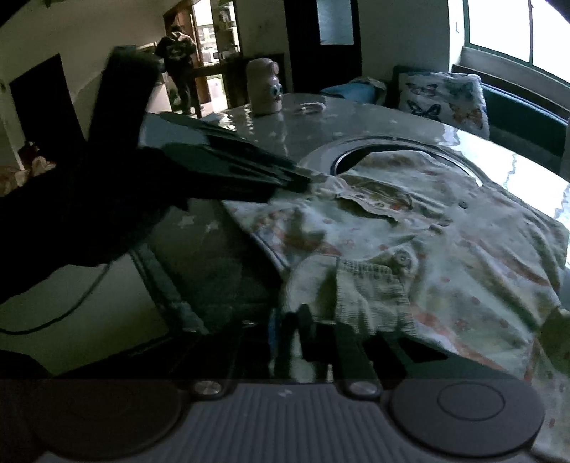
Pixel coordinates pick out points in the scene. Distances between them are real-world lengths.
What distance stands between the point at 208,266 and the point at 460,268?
9.55 inches

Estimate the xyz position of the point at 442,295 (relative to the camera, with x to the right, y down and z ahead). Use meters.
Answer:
(0.128, 0.039, 0.187)

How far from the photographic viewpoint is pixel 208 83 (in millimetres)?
3506

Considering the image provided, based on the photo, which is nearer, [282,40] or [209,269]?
[209,269]

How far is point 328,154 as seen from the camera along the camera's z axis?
419 millimetres

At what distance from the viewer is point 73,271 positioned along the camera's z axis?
0.900 ft

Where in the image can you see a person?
(176, 61)

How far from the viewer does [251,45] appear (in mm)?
2478

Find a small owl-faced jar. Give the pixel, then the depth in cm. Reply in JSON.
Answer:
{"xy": [264, 87], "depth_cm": 58.2}

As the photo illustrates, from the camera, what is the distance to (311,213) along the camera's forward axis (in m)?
0.279

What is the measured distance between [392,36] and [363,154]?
197.2cm

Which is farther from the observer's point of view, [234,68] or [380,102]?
[234,68]

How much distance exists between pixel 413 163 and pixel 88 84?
4.937 m

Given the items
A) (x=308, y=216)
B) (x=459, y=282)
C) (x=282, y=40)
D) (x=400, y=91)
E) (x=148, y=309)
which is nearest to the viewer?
(x=459, y=282)

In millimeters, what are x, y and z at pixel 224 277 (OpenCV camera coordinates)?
(-57, 28, 242)

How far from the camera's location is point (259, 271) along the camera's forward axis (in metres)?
0.241

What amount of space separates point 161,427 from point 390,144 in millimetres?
510

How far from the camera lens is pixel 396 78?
1562 mm

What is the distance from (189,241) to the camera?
28.6 cm
